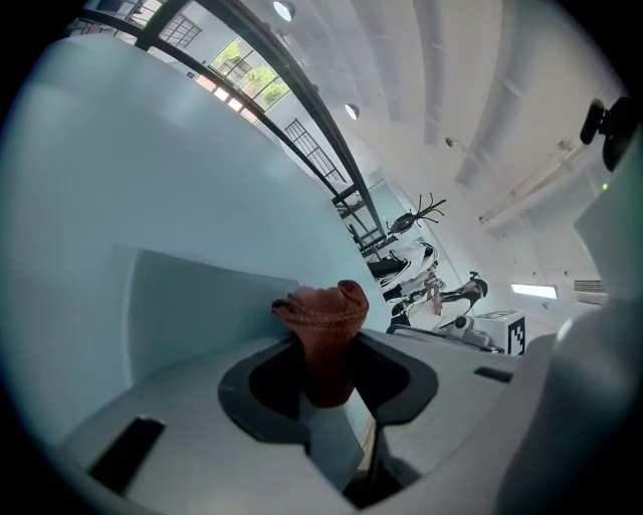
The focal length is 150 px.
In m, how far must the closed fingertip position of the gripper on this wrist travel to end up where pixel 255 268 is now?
0.092

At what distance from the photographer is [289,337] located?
8.3 cm

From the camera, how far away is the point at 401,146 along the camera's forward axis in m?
3.717

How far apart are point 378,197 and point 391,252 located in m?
4.839

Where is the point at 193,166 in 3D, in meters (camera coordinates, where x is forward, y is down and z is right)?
(0.129, -0.102, -0.150)

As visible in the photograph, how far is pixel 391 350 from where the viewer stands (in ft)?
0.206

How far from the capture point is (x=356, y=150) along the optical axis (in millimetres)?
4499

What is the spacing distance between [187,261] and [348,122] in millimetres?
6586

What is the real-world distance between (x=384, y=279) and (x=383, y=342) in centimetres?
92.7

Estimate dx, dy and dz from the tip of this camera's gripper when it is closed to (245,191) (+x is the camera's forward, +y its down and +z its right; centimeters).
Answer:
(8.9, -14.6, -12.1)

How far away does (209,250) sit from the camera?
0.110m

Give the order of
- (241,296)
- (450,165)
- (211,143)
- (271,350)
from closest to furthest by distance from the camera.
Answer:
(271,350), (241,296), (211,143), (450,165)

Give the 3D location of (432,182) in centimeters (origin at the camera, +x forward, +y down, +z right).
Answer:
(349.3, -202.8, 308.5)

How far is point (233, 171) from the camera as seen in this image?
19.6 centimetres

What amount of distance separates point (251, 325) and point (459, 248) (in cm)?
476.5

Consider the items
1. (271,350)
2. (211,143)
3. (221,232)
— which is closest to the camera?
(271,350)

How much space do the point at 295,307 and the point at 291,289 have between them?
74 millimetres

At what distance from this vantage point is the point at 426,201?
363.4 centimetres

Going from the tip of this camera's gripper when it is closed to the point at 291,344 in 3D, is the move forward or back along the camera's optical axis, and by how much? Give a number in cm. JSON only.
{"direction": "back", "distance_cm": 3.3}

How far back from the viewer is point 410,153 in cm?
363.2

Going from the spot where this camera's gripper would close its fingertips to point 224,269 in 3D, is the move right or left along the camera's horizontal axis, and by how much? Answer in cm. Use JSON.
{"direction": "left", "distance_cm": 8.2}

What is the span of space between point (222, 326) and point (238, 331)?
1.2 cm

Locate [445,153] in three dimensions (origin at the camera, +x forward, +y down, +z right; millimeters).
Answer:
(2991, -2756, 3337)

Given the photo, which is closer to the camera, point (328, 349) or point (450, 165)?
point (328, 349)

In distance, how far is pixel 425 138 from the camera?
3262 mm

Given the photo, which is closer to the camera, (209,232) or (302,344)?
(302,344)

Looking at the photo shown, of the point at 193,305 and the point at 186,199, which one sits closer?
the point at 193,305
